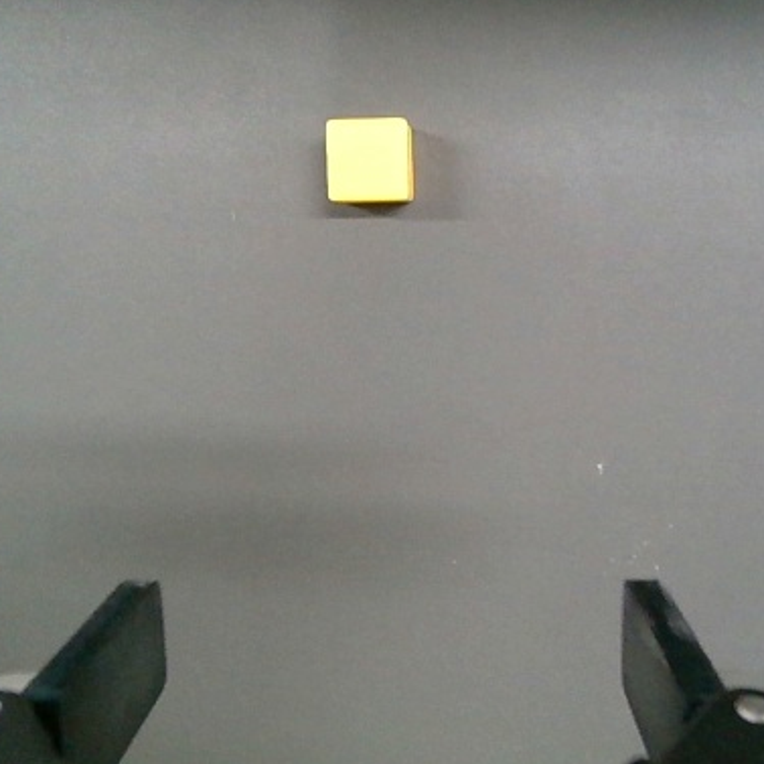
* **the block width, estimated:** 5.2 cm.
